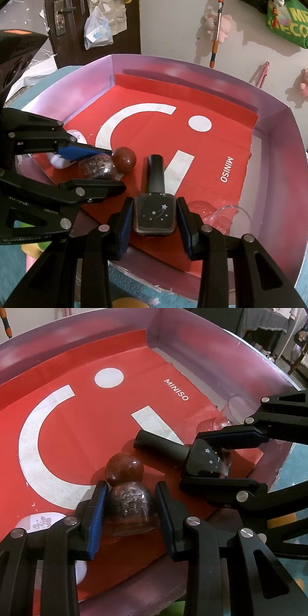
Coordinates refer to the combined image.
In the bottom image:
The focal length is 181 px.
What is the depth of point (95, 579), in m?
0.09
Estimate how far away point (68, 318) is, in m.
0.15
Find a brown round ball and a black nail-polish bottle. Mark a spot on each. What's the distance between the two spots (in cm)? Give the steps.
Brown round ball: pixel (124, 469), depth ~ 11.2 cm
Black nail-polish bottle: pixel (205, 460), depth ~ 12.1 cm
Difference in the image plane ~ 5.8 cm
Depth difference = 12.1 - 11.2 = 0.9 cm
Total distance = sqrt(difference in the image plane**2 + depth difference**2) = sqrt(5.8**2 + 0.9**2) = 5.9 cm
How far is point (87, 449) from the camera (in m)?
0.14
